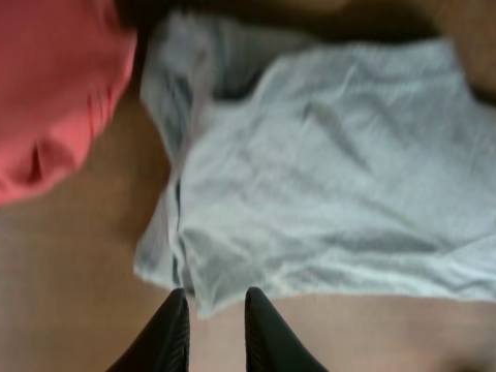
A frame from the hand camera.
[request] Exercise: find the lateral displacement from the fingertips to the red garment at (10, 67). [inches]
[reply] left by 2.1 in
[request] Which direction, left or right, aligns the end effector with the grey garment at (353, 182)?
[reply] right
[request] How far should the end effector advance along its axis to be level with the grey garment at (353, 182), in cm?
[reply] 10.7 cm
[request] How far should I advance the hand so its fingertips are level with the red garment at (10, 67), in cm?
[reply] 1.9 cm
